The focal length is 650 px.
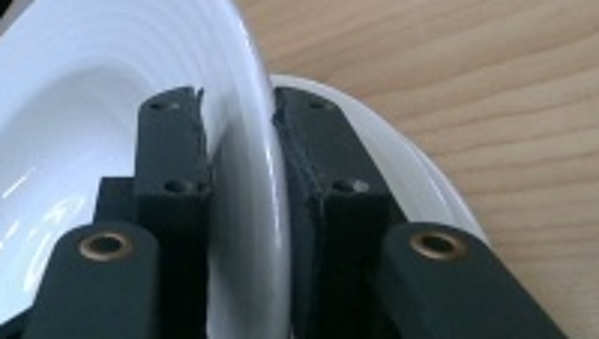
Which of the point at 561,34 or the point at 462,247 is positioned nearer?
the point at 462,247

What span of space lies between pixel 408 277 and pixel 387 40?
18.0cm

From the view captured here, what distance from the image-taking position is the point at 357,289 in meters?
0.081

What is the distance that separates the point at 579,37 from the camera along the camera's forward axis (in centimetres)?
19.1

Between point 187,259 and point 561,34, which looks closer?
point 187,259

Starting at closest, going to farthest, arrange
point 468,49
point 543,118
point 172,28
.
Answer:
1. point 172,28
2. point 543,118
3. point 468,49

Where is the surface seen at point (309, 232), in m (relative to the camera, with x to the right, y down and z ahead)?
(0.001, 0.007, 0.079)

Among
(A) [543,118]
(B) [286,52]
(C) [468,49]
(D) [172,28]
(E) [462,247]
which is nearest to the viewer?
(E) [462,247]

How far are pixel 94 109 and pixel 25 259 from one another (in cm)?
5.7

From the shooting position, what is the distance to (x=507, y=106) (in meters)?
0.192

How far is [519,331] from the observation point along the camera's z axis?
63 mm

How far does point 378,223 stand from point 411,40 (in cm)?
16.2

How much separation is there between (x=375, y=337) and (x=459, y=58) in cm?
15.1

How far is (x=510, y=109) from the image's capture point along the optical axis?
191mm

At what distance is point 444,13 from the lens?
0.752 feet

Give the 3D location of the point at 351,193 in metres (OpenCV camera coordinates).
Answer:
(0.006, 0.003, 0.077)

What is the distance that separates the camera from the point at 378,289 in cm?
7.7

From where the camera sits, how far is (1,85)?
7.77 inches

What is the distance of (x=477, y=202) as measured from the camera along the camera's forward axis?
0.590 ft

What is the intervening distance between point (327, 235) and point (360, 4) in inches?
7.83

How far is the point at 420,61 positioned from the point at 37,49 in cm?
12.4

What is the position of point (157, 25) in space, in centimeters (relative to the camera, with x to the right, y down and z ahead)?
(-3.3, -3.3, 14.6)
